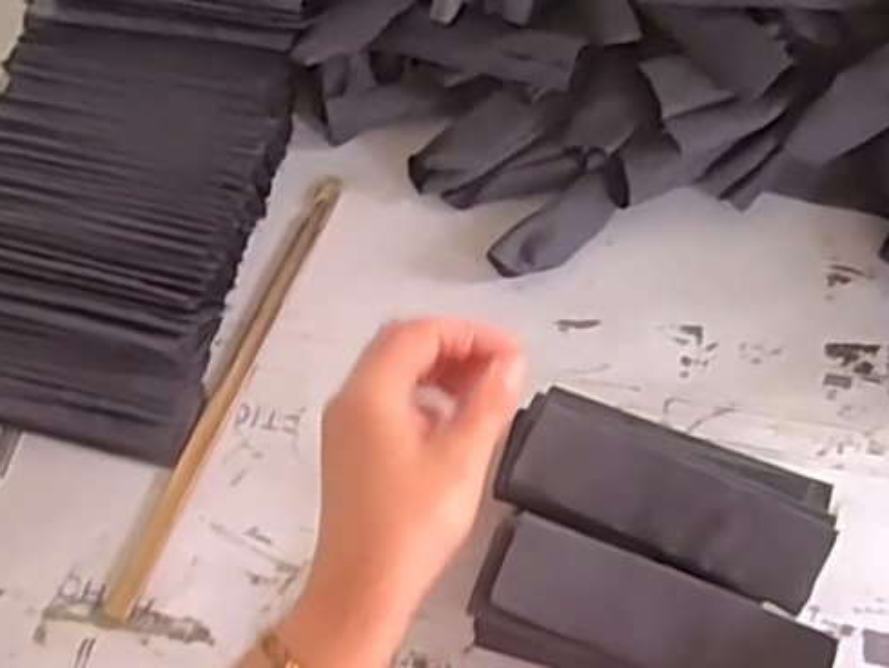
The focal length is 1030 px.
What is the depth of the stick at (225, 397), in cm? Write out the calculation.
Edges: (331, 177), (109, 622)
Actual span ≈ 27.1 cm
Apparent span = √((331 - 109)² + (622 - 177)²) = 497 px
Depth = focal length · actual span / apparent span = 1030 · 27.1 / 497 = 56.2 cm
